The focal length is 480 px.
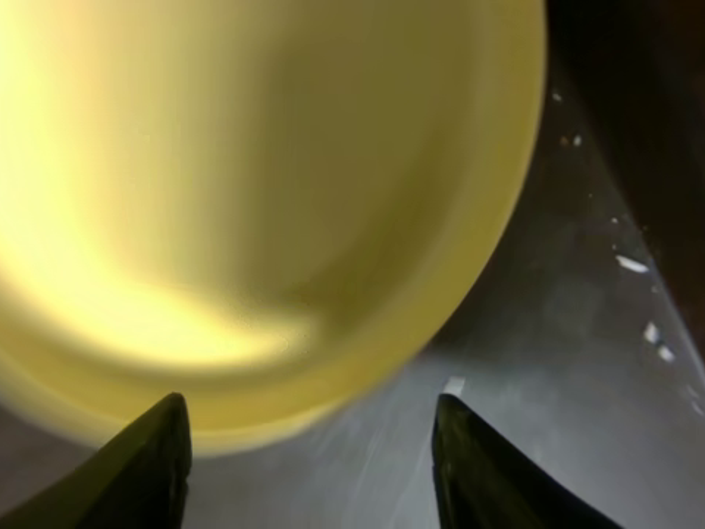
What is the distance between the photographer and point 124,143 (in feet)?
0.45

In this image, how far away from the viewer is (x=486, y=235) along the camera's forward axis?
0.12 meters

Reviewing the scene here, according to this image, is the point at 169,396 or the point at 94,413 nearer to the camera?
the point at 169,396

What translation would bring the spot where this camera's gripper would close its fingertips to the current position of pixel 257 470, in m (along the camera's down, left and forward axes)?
(0.030, 0.020, 0.051)

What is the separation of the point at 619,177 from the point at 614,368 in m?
0.05

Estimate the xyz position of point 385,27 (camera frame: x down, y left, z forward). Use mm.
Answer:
(-61, -8, 123)

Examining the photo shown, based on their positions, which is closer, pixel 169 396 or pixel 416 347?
pixel 169 396

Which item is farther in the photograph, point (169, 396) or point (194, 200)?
point (194, 200)

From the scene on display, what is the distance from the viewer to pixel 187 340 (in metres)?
0.14

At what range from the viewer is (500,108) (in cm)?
11.6

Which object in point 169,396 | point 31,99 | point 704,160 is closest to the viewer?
point 169,396

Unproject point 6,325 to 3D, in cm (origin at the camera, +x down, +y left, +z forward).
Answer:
(1.9, 10.9, 13.9)

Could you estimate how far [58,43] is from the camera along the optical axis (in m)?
0.14

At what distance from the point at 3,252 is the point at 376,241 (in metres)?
0.12

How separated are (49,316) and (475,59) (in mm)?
146

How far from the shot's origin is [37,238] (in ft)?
0.47

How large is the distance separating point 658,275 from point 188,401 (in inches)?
5.09

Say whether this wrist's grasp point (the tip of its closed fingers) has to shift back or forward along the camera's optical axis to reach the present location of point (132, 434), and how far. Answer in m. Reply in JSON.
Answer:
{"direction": "back", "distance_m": 0.023}

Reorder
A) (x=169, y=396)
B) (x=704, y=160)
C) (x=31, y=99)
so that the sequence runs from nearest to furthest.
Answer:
(x=169, y=396) < (x=704, y=160) < (x=31, y=99)

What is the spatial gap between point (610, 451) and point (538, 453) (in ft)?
0.06

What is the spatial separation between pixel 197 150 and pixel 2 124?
6.9cm

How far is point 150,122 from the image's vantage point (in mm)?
136

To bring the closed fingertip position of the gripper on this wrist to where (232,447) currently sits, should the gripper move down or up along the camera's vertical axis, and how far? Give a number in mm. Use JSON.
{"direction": "down", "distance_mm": 23}

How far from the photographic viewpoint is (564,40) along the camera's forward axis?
12.2 cm

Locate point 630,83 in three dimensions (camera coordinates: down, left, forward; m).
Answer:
(-0.044, -0.066, 0.120)

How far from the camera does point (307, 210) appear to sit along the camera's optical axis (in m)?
0.13

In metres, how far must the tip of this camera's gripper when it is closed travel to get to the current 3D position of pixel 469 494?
0.03
